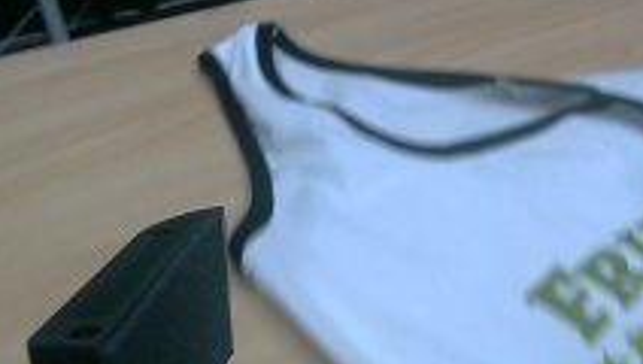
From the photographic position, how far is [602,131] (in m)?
0.30

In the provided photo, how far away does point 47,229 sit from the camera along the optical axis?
27.4 cm

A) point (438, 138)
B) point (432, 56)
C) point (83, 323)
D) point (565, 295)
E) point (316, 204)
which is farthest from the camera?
point (432, 56)

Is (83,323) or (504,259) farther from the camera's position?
(504,259)

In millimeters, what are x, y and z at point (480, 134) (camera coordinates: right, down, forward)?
(75, -22, 301)

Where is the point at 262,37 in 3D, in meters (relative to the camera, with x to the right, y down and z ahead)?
(-0.031, -0.078, 0.364)

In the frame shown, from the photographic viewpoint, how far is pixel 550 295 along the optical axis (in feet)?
0.73

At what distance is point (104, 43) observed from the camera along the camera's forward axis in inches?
16.02

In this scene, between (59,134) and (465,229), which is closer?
(465,229)

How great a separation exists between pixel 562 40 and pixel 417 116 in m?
0.13

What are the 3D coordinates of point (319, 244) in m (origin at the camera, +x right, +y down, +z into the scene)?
(0.000, 0.023, 0.246)

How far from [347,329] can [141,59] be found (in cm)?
23.8

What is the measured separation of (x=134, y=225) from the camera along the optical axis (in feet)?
0.89

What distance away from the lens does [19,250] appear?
10.40 inches

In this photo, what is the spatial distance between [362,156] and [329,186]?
0.075 ft

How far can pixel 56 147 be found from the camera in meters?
0.32

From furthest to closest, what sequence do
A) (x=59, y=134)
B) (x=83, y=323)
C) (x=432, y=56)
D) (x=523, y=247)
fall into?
(x=432, y=56) → (x=59, y=134) → (x=523, y=247) → (x=83, y=323)

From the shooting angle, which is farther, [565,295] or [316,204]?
[316,204]

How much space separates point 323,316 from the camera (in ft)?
0.71

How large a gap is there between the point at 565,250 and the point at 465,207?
0.04 m

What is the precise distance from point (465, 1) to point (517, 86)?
0.437 ft

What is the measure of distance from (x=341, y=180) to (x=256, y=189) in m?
0.04

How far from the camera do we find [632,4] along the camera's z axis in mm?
421
